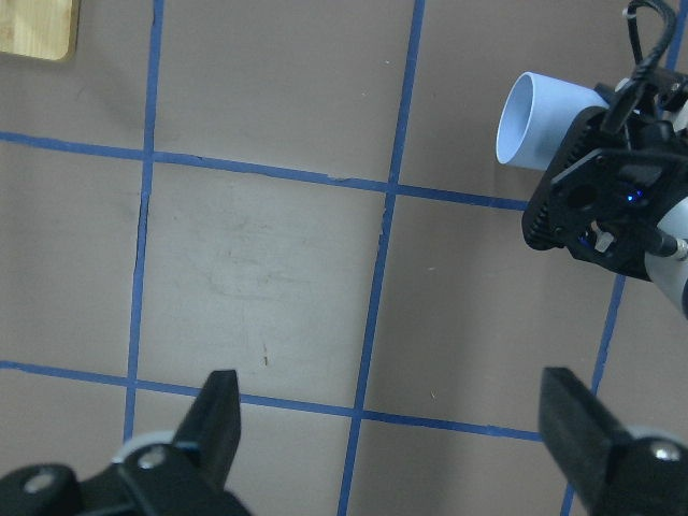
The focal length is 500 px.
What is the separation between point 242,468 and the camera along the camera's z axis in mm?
520

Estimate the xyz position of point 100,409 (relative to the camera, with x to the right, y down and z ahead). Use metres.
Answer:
(-0.254, 0.154, 0.513)

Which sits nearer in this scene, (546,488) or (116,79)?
(116,79)

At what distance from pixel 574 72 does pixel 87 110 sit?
0.47 metres

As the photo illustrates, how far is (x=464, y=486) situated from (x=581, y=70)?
43.0 cm

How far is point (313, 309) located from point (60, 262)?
0.26m

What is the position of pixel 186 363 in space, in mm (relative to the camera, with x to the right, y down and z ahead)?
(-163, 106, 507)

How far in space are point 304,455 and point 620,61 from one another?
49.7 cm

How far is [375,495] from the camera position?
521 millimetres

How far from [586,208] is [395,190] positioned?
0.23 metres

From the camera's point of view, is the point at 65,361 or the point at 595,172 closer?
the point at 595,172

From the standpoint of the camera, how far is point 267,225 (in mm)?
490

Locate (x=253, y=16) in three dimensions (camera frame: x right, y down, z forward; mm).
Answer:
(-88, -229, 468)

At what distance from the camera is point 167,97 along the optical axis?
47.7 cm

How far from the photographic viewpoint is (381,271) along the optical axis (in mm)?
495

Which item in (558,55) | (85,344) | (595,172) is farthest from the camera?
(85,344)

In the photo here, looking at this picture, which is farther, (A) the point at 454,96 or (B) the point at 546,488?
(B) the point at 546,488

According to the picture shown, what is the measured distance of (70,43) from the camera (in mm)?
467

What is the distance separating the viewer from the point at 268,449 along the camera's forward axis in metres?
0.52

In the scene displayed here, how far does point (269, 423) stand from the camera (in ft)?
1.69

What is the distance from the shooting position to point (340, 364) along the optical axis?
1.659ft

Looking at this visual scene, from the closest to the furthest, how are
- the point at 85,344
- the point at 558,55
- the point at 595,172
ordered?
the point at 595,172 → the point at 558,55 → the point at 85,344

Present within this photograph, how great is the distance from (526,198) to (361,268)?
17.4 centimetres
